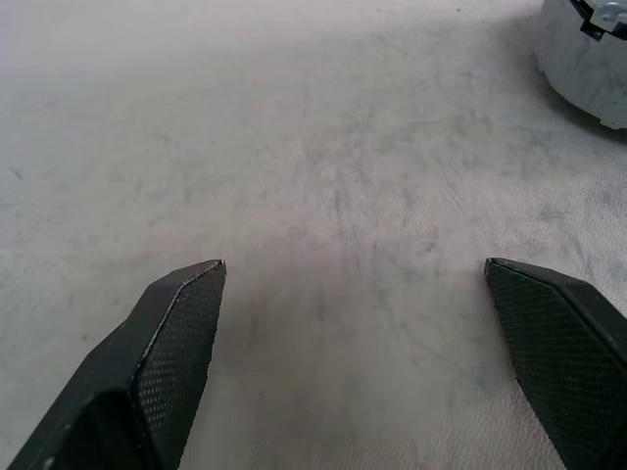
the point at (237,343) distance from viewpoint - 0.088 m.
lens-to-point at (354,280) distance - 0.097 m.
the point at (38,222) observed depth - 0.116 m.
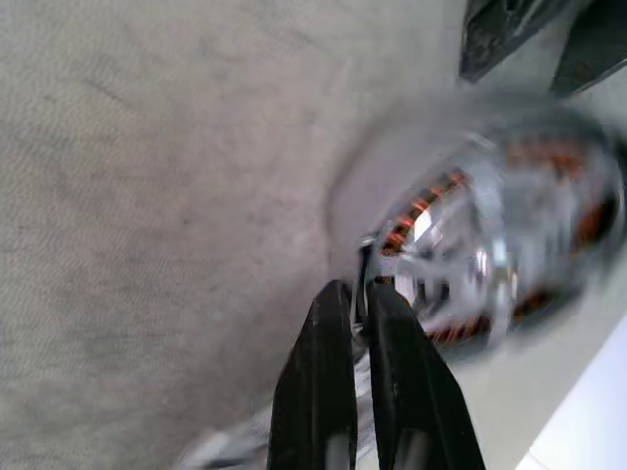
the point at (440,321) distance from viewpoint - 0.113 m.
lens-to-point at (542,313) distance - 0.125 m.
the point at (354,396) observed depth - 0.066 m.
